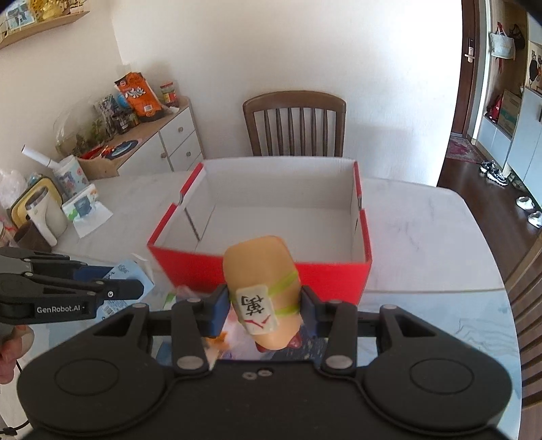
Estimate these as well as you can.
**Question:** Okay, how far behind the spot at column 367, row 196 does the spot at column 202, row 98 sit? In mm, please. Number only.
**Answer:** 605

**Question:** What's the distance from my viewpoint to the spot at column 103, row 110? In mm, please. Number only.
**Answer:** 896

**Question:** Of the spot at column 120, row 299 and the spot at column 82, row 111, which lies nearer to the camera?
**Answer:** spot at column 120, row 299

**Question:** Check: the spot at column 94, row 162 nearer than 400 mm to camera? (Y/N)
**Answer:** N

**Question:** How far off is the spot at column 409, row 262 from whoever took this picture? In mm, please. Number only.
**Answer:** 368

